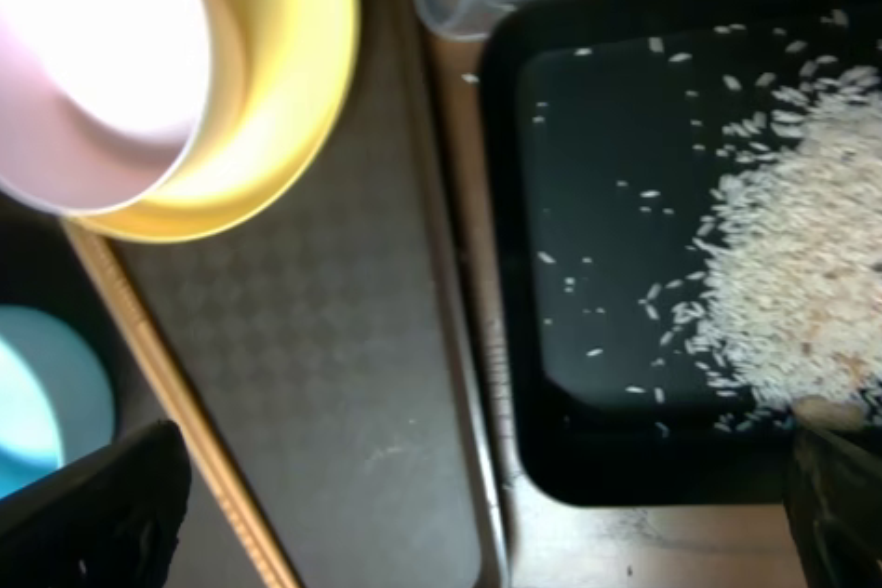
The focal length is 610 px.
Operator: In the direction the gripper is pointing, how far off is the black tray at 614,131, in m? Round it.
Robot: About 0.18 meters.
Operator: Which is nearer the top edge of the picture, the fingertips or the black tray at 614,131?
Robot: The black tray at 614,131 is nearer the top of the picture than the fingertips.
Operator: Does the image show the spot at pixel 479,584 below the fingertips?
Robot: Yes.
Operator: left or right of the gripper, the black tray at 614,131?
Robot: Right, as far as I can tell.
